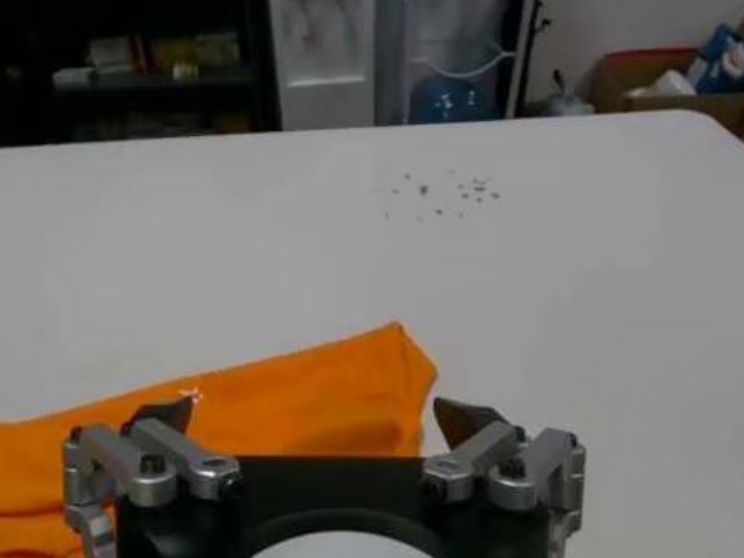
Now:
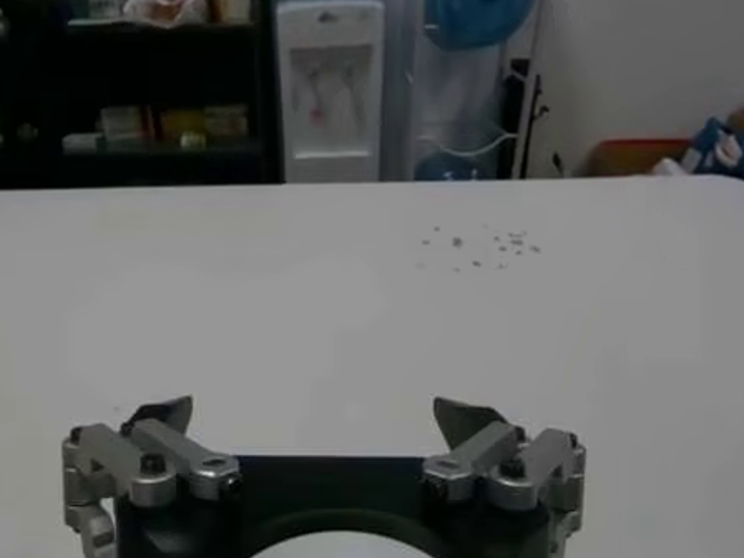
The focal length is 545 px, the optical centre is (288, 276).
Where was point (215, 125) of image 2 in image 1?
[206, 53]
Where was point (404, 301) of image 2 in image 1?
[366, 251]
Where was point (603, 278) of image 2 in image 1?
[552, 223]
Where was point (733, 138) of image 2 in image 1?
[741, 46]
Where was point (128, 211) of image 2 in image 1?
[116, 167]
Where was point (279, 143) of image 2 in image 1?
[272, 71]
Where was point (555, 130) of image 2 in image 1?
[556, 44]
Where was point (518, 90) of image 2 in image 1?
[518, 3]
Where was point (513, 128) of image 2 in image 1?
[512, 46]
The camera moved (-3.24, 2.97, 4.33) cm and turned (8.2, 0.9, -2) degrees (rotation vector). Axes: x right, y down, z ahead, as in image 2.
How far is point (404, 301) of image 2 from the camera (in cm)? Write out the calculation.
Match in image 1: (366, 251)
Lens distortion: small
Corrected for the turn = (366, 251) rotated by (-8.2, -0.9, 2) degrees = (357, 332)
Disparity in x = 357 - 404 = -47 px
Pixels from centre = 357 - 288 = 69 px
Depth = (focal length × move right - pixels from centre × move ahead) / disparity = (545 × (-3.24) - 69 × 4.33) / (-47) = (-1765.8 - 298.77) / (-47) = -2064.57 / (-47) = 43.9 cm
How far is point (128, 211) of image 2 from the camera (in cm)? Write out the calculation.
Match in image 1: (116, 167)
Lens distortion: small
Corrected for the turn = (116, 167) rotated by (-8.2, -0.9, 2) degrees = (112, 240)
Disparity in y = 240 - 211 = 29 px
Pixels from centre = 240 - 276 = -36 px
Depth = (focal length × move down - pixels from centre × move ahead) / disparity = (545 × 2.97 - (-36) × 4.33) / 29 = (1618.65 - (-155.88)) / 29 = 1774.53 / 29 = 61.2 cm
